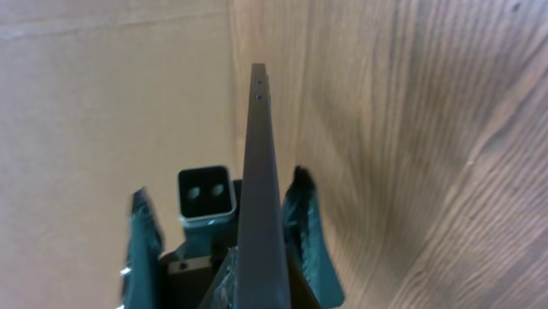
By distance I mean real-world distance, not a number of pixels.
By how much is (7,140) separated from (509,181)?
53.1 cm

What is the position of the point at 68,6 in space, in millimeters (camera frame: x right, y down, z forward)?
(-232, -167, 334)

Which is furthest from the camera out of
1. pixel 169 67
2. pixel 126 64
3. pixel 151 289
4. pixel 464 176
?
pixel 169 67

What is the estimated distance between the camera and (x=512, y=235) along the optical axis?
27.0 centimetres

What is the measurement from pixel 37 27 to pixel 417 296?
55.0 cm

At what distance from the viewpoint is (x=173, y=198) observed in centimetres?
57.2

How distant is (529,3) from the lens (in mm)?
204

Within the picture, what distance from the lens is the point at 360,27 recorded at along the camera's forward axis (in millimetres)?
304

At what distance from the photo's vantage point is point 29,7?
314 millimetres

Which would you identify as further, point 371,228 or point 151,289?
point 371,228

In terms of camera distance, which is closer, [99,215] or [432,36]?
[432,36]

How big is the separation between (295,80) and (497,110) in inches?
9.03

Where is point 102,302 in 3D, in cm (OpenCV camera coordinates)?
(-33.4, 28.8, 58.2)

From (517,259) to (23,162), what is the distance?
0.56 meters

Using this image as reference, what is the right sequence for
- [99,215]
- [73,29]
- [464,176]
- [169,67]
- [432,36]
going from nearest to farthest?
1. [432,36]
2. [464,176]
3. [73,29]
4. [169,67]
5. [99,215]

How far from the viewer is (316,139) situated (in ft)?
1.37

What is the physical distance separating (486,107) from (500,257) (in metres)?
0.15

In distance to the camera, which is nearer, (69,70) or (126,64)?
(69,70)

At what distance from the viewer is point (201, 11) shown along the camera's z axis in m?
0.43

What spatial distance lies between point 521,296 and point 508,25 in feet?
0.80

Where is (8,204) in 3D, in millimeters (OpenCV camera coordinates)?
(-350, 66, 392)

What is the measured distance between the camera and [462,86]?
10.02 inches

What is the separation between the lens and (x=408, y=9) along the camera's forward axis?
0.26 m
